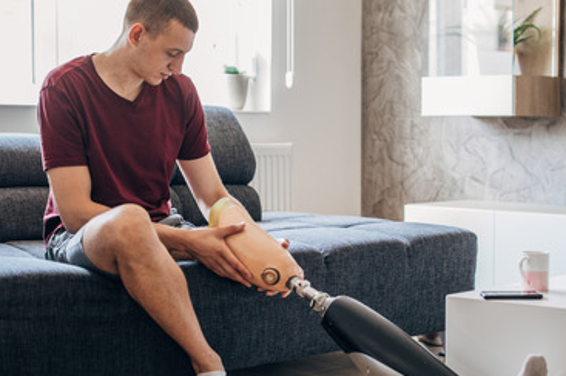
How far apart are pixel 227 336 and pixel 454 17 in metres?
2.32

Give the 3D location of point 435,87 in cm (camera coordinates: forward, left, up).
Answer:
(451, -68, 45)

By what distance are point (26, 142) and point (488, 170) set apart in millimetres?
2216

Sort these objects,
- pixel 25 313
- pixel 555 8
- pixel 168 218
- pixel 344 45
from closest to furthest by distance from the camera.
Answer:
pixel 25 313
pixel 168 218
pixel 555 8
pixel 344 45

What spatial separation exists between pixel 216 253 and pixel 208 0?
240 centimetres

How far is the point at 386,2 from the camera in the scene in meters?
5.04

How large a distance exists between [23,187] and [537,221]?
192cm

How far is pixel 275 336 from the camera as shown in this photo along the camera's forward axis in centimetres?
280

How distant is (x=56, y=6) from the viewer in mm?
4106

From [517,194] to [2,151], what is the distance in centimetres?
233

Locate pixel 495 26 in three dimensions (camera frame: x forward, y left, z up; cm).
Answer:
(431, -90, 68)

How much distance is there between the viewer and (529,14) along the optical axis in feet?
14.1

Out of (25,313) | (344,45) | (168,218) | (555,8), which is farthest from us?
(344,45)

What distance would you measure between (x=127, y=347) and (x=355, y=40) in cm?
296

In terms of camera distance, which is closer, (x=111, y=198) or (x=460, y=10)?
(x=111, y=198)

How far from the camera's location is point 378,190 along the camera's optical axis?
5.14 m

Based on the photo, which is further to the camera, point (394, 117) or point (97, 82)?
point (394, 117)

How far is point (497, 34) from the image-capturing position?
14.1 feet

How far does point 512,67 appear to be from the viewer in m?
4.25

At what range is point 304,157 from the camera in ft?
16.1

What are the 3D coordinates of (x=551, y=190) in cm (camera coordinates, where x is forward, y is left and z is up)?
(439, -117, -1)

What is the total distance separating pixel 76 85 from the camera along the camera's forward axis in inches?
105

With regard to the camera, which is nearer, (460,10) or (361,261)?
(361,261)
